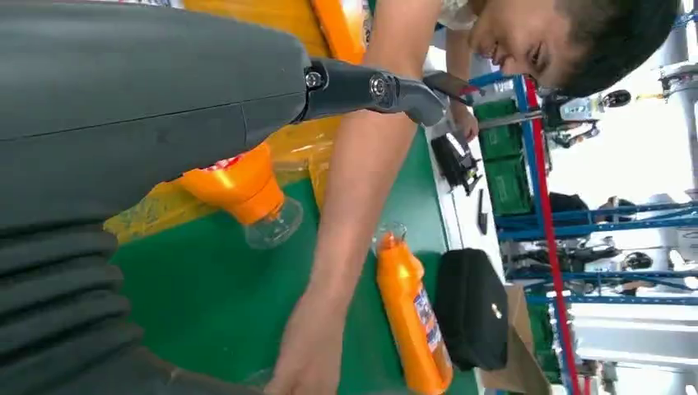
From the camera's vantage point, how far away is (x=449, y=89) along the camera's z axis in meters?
0.84

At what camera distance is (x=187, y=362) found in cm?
29.8

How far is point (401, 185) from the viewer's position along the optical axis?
69.8 cm

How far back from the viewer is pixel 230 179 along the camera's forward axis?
0.29m
